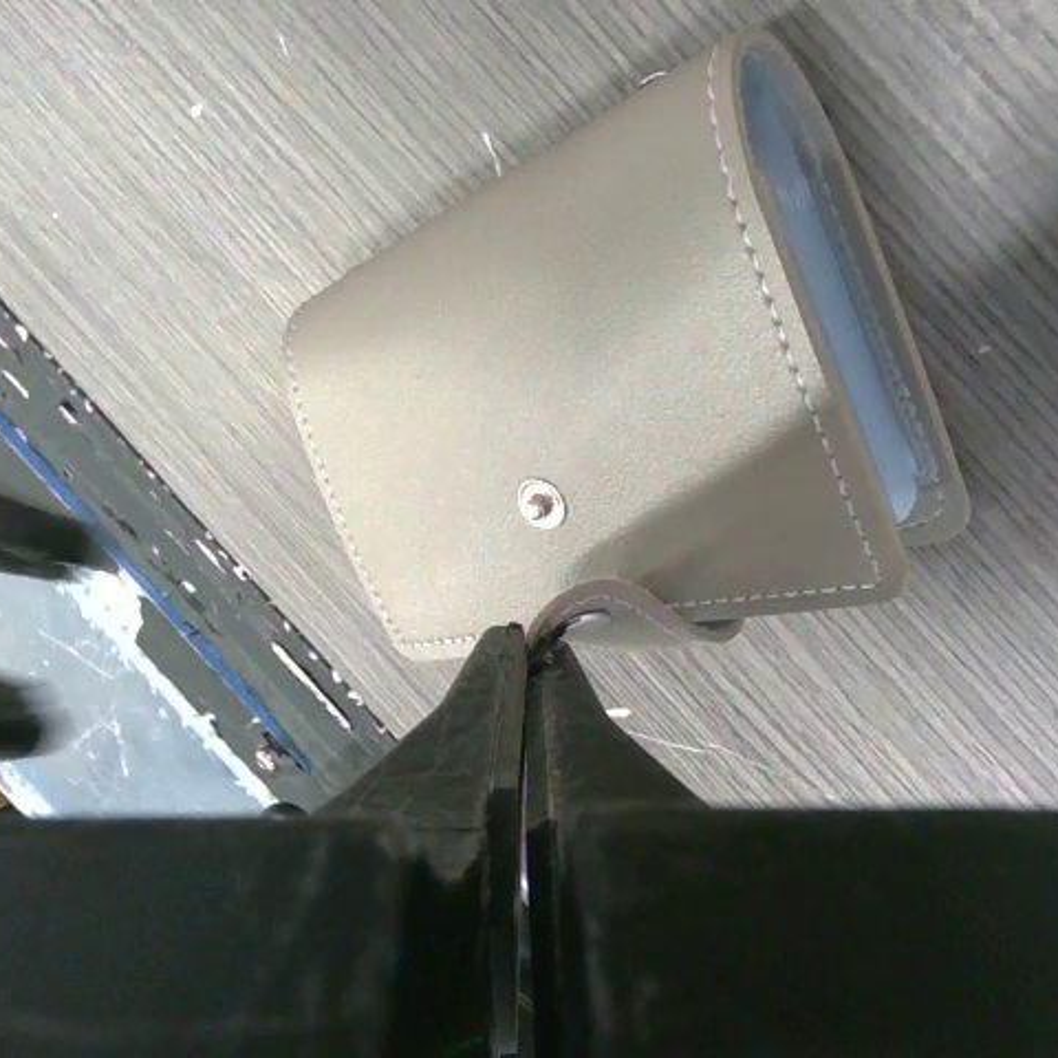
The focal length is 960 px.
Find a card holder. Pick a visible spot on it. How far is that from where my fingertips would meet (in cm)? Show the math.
Where the fingertips would meet: pixel (527, 657), depth ≈ 14.9 cm
Card holder: pixel (613, 397), depth ≈ 13.4 cm
Ahead = object depth − fingertip depth = 13.4 − 14.9 = -1.5 cm
Right of the fingertips ≈ 1.2 cm
Down from the fingertips ≈ -3.8 cm
Total distance = √(ahead² + right² + down²) = √((-1.5)² + 1.2² + (-3.8)²) = 4.3 cm
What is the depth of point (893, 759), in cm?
17.9
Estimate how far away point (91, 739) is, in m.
0.490
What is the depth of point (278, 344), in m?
0.221
